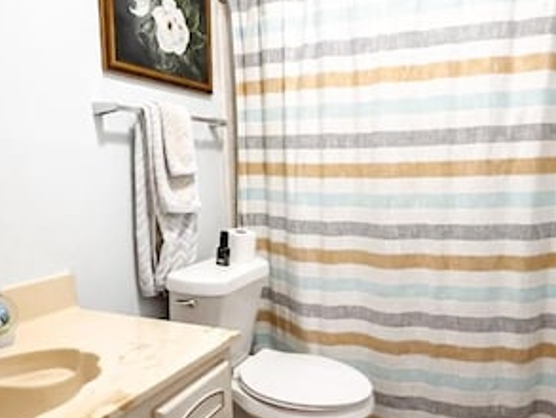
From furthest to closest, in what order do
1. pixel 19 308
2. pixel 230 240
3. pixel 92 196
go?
1. pixel 230 240
2. pixel 92 196
3. pixel 19 308

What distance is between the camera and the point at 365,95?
174cm

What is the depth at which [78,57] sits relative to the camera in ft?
4.42

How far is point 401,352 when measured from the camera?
5.71ft

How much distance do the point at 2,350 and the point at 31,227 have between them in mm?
318

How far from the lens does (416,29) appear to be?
5.43ft

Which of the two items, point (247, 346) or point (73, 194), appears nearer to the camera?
point (73, 194)

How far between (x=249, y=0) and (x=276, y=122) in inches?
19.2

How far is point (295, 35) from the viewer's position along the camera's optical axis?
185 centimetres

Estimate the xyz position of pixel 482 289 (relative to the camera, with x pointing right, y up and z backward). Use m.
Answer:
(0.73, -0.29, -1.61)

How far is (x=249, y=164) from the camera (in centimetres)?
197

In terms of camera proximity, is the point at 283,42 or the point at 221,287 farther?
the point at 283,42

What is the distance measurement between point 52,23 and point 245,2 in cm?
86

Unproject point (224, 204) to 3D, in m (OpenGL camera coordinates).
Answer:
(-0.21, 0.01, -1.99)

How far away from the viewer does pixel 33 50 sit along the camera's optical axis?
1.23 m

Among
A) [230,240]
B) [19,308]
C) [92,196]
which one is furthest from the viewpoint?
[230,240]

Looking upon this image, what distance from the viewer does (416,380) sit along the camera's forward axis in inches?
67.9

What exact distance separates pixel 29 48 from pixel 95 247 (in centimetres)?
54

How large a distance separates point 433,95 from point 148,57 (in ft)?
3.15

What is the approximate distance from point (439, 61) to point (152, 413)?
1408 millimetres

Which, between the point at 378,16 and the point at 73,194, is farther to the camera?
the point at 378,16

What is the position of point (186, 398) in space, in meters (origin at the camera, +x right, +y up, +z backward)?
(-0.17, -0.37, -0.92)

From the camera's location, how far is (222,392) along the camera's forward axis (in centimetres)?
105
